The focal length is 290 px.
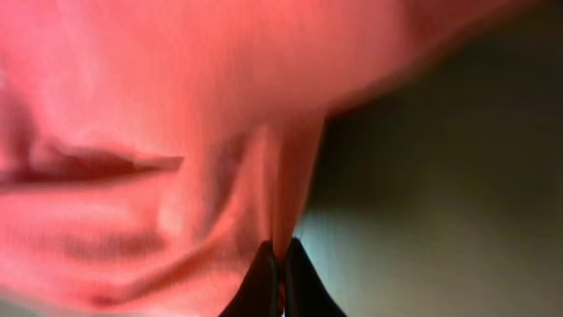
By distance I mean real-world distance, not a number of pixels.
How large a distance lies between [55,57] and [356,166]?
11.8 centimetres

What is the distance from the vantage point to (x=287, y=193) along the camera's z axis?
0.100 m

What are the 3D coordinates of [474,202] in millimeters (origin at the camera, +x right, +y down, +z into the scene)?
(65, 15, 93)

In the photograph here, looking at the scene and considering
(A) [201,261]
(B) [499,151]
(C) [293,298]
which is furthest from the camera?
(A) [201,261]

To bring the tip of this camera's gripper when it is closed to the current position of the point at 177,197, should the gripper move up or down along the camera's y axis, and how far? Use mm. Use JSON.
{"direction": "up", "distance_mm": 19}

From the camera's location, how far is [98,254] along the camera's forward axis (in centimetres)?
11.9

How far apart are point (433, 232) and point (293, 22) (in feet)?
0.275

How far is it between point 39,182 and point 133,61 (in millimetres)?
69

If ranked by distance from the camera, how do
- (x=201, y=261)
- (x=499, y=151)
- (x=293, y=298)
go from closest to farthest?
1. (x=293, y=298)
2. (x=499, y=151)
3. (x=201, y=261)

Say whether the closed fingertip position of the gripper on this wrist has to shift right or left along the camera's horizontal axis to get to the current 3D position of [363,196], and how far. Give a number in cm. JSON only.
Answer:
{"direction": "right", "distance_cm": 2.9}

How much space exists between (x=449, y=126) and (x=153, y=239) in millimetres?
115

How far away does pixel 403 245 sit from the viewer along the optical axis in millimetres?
99

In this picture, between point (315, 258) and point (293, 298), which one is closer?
point (293, 298)

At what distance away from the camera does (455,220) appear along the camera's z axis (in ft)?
0.312

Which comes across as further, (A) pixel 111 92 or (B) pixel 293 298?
(A) pixel 111 92

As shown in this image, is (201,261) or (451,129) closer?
(451,129)

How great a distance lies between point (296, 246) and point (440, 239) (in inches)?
2.01

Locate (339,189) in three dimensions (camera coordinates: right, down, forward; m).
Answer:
(0.021, 0.011, 0.099)

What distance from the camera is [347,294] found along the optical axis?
0.107m

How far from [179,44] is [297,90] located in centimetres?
4.4

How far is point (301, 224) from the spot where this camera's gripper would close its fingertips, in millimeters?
16

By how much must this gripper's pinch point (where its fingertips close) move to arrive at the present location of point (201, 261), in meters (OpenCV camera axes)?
(-0.030, 0.006, 0.017)

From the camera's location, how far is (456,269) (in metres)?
0.099

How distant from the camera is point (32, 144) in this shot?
0.115 meters

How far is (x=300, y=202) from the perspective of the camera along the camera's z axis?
101mm

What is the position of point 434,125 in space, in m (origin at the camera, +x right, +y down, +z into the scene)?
(0.049, -0.010, 0.091)

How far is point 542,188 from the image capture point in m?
0.091
